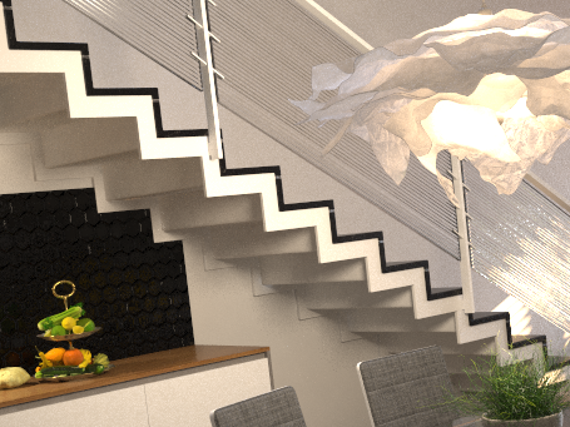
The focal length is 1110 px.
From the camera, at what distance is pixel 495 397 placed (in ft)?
10.7

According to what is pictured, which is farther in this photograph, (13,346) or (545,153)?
(13,346)

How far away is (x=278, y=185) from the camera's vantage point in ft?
15.9

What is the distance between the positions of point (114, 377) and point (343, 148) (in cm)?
145

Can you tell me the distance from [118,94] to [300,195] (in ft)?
6.37

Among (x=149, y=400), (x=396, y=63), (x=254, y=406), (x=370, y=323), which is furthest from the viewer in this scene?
(x=370, y=323)

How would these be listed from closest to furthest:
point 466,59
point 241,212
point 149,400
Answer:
point 466,59, point 149,400, point 241,212

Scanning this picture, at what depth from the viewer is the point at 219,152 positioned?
459cm

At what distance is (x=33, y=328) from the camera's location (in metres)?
5.02

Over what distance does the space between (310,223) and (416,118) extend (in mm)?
2013

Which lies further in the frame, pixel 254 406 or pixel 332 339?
pixel 332 339

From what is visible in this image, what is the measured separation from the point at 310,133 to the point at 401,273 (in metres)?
0.87

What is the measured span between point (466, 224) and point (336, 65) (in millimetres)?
2760

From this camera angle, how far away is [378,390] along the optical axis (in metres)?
4.02

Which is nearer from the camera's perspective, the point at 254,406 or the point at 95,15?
the point at 254,406

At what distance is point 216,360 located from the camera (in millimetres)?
4924

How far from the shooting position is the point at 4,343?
4.92 m

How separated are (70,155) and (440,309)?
1937mm

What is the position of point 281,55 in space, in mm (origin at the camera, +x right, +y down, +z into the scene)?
(-15, -675, 4859)

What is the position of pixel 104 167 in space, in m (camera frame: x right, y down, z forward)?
(-0.85, -0.21, 5.29)

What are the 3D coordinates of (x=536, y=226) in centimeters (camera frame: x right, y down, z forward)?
(135, 7, 594)

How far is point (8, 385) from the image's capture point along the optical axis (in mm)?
4594

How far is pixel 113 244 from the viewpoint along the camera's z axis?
5322 millimetres
